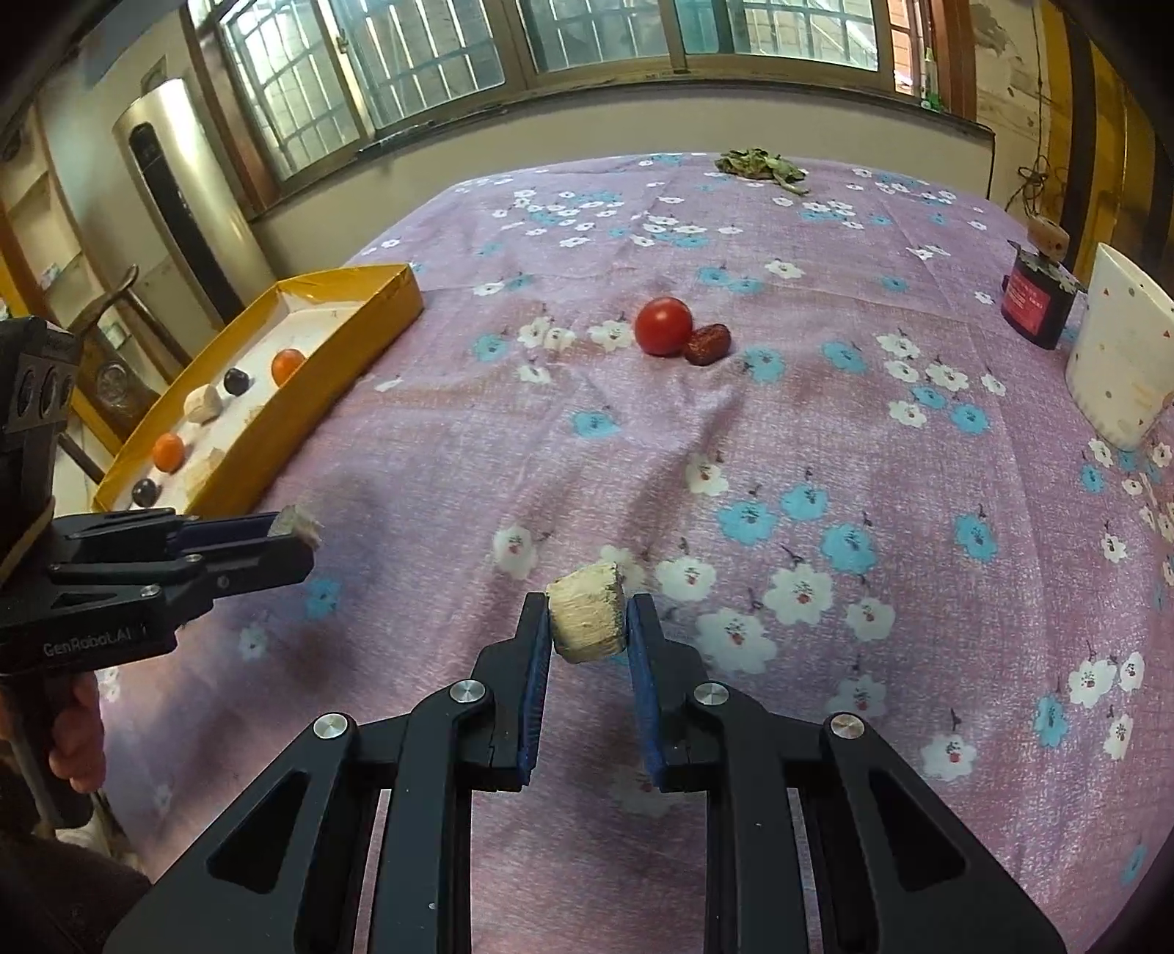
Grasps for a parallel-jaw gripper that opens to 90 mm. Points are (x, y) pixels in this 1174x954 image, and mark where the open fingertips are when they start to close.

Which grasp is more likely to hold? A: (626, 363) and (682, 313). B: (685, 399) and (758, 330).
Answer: A

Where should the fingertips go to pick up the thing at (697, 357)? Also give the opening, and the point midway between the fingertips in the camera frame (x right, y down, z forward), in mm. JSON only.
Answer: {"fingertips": [[662, 369], [707, 318]], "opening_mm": 52, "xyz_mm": [53, -77, 221]}

